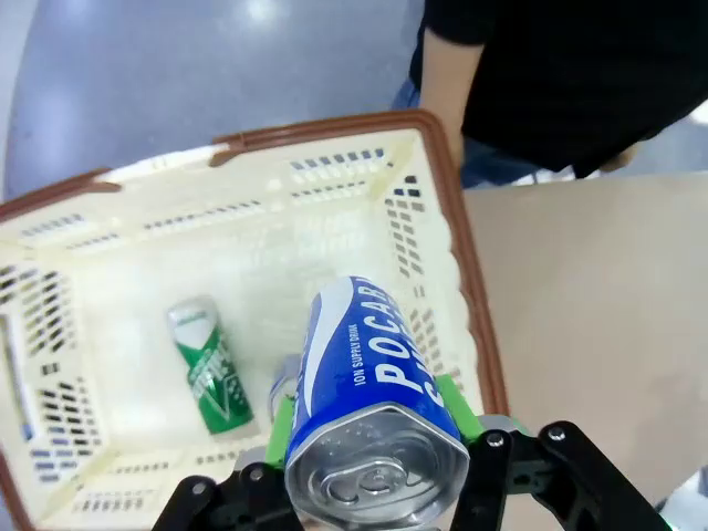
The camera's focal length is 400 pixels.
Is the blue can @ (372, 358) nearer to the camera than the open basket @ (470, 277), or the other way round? blue can
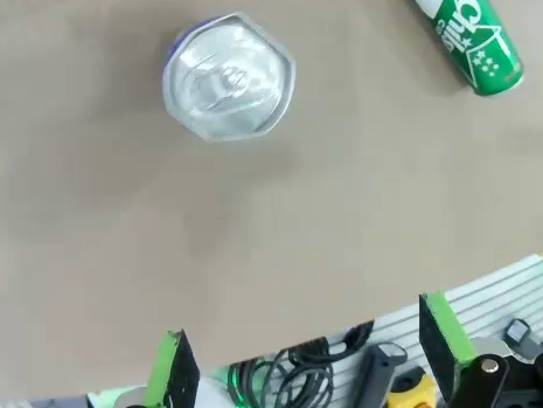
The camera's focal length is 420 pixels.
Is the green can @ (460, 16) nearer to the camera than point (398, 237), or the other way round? green can @ (460, 16)
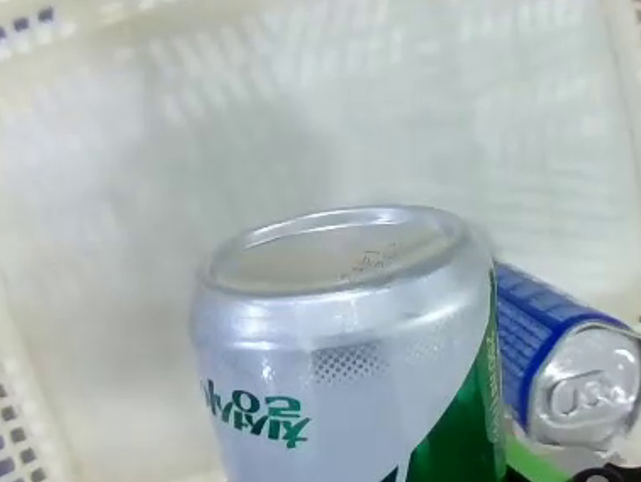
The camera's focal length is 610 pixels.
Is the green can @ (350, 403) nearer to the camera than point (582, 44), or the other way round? green can @ (350, 403)
